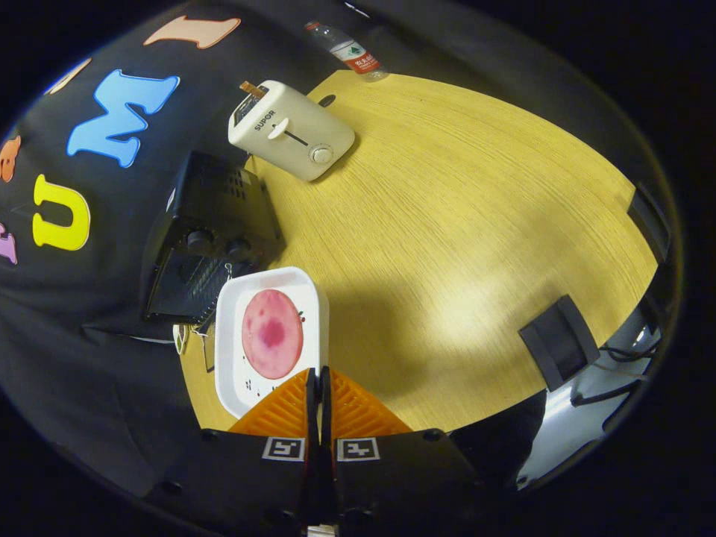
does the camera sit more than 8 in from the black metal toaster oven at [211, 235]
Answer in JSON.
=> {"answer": true}
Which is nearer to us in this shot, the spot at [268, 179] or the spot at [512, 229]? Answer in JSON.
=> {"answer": "spot at [512, 229]"}
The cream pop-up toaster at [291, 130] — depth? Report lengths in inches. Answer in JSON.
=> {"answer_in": 10.2}
